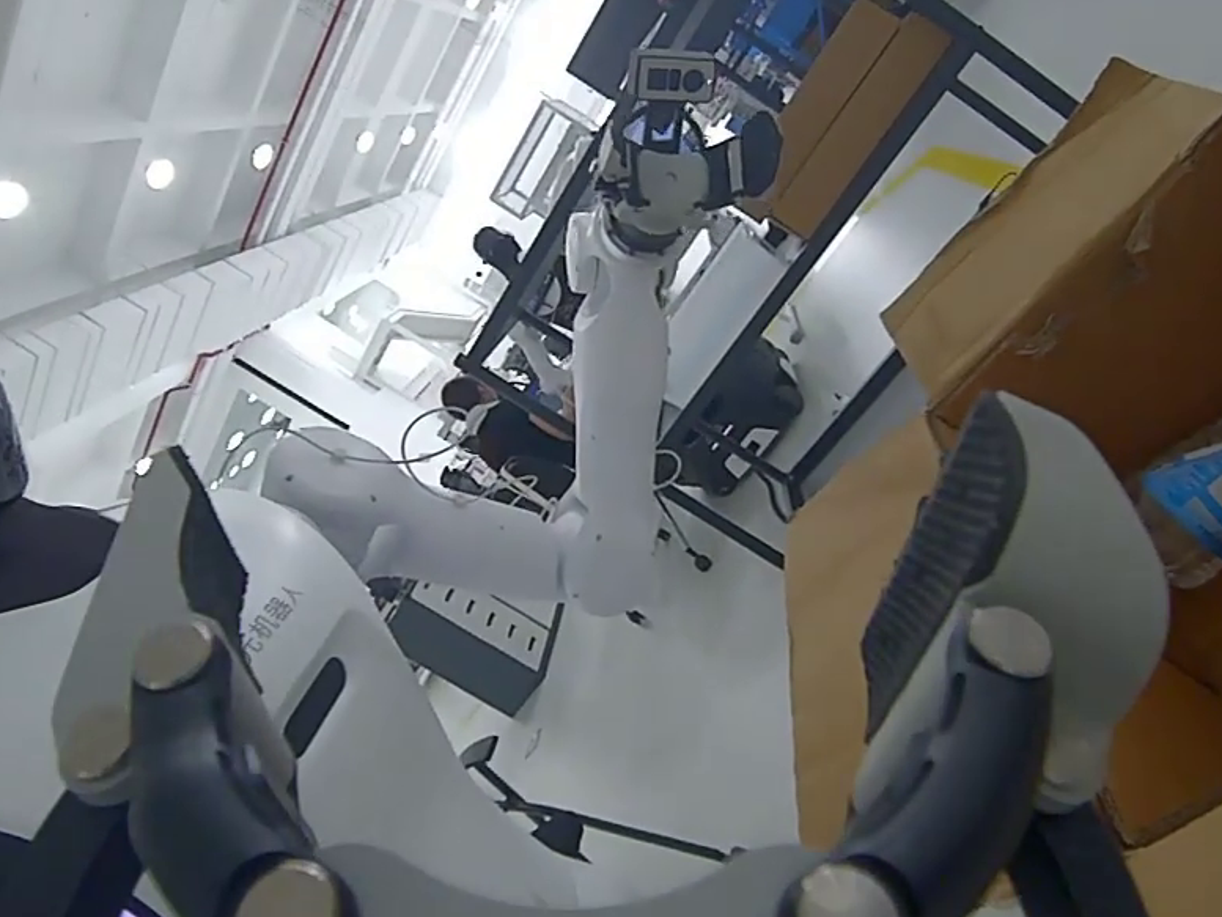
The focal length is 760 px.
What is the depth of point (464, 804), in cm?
50.4
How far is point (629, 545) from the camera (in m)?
0.729
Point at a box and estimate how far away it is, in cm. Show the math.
Position in the image: (873, 62)
Endpoints: (801, 85), (881, 140)
Span in pixels = sqrt((881 - 801)^2 + (140 - 85)^2) = 97 px
Physical span ≈ 12.9 cm
Depth = focal length * physical span / span in pixels = 760 * 12.9 / 97 = 101.1 cm
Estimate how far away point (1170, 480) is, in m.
0.393
